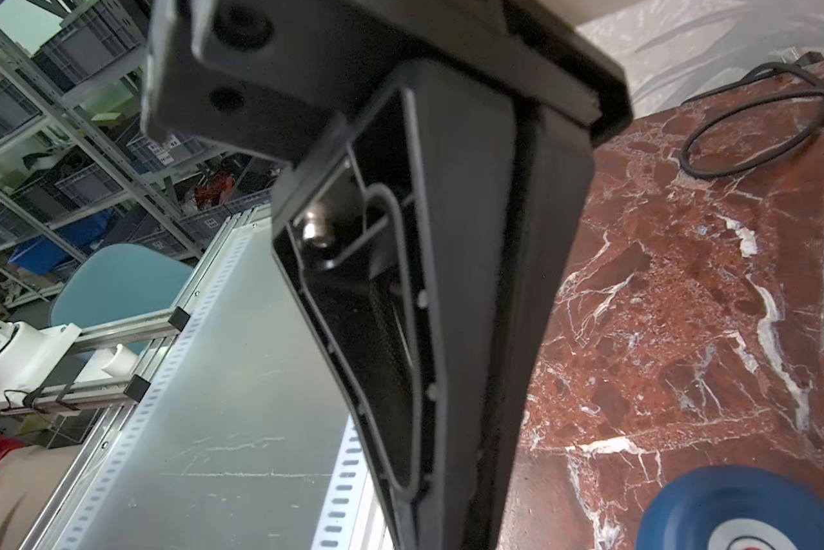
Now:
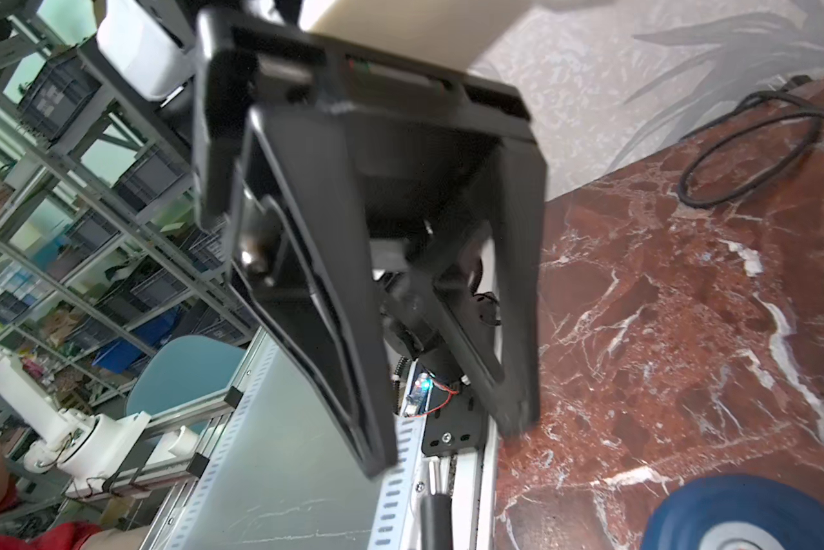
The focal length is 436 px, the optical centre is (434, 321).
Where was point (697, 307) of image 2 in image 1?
[689, 282]
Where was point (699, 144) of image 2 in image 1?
[706, 110]
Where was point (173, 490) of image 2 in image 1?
[108, 412]
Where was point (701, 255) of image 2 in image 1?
[697, 229]
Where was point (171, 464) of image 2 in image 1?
[105, 384]
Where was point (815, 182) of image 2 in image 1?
[819, 168]
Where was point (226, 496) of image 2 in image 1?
[170, 424]
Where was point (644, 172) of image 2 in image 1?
[645, 131]
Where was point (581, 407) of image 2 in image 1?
[561, 371]
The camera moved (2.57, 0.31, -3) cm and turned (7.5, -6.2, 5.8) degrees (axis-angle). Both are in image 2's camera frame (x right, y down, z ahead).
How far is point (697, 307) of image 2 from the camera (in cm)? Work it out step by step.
Same point in image 1: (689, 282)
Lens distortion: small
Without the rotation = (689, 282) rotated by (-7.5, 6.2, -5.8) degrees = (752, 309)
Shift in x = 752 - 697 = 55 px
Pixels from centre = 752 - 434 = 318 px
Depth = (focal length * move right - pixels from centre * move ahead) / shift = (436 * 2.57 - 318 * (-3)) / 55 = (1120.52 - (-954)) / 55 = 2074.52 / 55 = 37.7 cm
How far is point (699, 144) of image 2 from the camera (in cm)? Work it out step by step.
Same point in image 1: (706, 110)
Lens distortion: small, but non-square pixels can throw off triangulation
Estimated depth: about 50.6 cm
